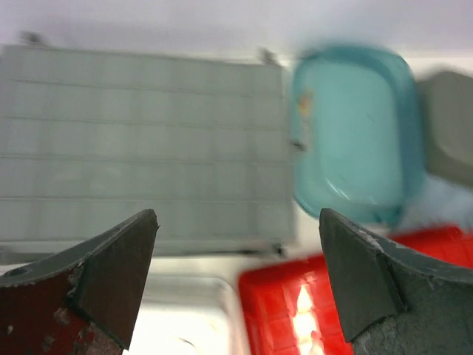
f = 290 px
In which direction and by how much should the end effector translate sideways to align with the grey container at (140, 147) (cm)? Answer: left 11.7
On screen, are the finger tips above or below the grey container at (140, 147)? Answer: below
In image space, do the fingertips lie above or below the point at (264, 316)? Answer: above
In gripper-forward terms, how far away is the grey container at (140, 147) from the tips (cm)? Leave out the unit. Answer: 16.9
